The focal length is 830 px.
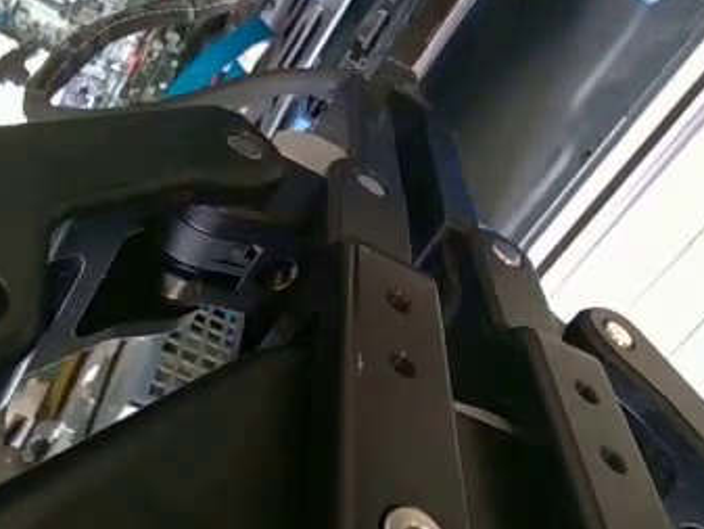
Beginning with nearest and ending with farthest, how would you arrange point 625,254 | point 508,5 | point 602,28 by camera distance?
1. point 602,28
2. point 508,5
3. point 625,254

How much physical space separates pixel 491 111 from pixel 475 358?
0.555 ft

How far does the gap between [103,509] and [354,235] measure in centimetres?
4.9

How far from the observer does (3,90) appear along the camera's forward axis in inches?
12.90

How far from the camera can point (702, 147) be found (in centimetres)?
36.9

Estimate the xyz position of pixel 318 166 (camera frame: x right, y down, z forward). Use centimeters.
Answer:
(-0.5, -1.5, 12.2)

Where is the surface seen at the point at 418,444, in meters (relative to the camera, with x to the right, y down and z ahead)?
(0.006, 0.016, 0.078)

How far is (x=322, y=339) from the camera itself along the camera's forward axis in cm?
9.0

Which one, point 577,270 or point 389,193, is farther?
point 577,270

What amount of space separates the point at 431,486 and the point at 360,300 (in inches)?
0.92

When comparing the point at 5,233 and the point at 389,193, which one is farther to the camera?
the point at 389,193

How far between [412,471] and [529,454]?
0.022 meters

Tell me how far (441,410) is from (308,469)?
15mm

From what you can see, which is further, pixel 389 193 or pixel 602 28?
pixel 602 28

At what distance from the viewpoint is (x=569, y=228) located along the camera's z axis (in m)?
0.201

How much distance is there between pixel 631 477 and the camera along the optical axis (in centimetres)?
8.7

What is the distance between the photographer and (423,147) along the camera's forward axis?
5.82 inches

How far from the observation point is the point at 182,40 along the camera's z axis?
312mm

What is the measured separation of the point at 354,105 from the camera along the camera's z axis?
0.145 metres

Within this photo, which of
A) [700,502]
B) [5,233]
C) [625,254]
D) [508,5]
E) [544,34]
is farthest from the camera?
[625,254]

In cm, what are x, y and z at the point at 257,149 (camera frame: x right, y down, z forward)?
(-1.3, -1.6, 11.2)

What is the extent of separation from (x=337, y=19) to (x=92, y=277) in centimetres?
11.6

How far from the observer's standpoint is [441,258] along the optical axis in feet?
0.419
